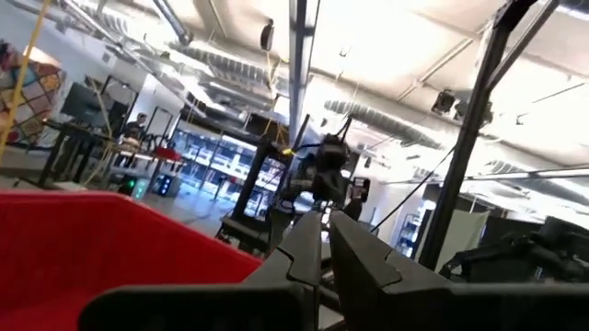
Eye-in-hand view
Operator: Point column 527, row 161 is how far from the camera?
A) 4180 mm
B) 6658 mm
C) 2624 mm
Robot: A
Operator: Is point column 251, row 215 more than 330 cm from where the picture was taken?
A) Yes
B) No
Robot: B
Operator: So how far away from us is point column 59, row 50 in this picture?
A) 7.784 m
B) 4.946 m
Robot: B
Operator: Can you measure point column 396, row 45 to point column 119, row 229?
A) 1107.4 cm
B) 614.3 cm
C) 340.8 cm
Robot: C
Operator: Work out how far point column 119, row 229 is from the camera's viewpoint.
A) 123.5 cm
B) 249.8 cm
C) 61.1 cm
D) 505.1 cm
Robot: C
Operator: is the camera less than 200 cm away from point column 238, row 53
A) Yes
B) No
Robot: B
